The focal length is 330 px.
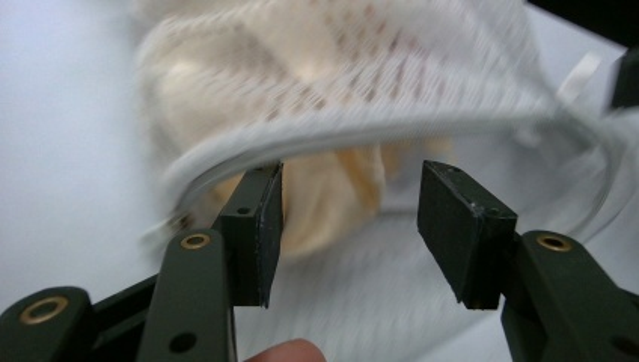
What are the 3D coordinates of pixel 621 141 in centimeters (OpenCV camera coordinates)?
(18.5, -2.5, 19.9)

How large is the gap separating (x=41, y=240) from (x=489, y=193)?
16.7 centimetres

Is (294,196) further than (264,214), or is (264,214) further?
(294,196)

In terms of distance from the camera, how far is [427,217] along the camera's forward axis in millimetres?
96

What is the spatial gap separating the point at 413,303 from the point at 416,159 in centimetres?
7.6

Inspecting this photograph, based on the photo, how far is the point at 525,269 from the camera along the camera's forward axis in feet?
0.210

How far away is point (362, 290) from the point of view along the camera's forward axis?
0.132 m

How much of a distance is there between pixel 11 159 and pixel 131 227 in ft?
0.243

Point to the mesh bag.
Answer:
[362,74]

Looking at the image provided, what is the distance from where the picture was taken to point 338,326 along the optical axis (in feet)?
0.405

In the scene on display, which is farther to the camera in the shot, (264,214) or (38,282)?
(38,282)

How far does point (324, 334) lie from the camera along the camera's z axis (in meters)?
0.121

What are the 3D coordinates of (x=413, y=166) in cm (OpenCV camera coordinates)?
(4.9, -0.8, 17.1)

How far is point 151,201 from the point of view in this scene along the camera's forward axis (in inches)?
5.86

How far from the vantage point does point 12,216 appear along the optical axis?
139mm

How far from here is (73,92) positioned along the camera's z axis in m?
0.183

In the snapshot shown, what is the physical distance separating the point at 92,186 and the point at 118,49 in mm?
107

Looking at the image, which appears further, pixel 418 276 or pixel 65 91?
pixel 65 91
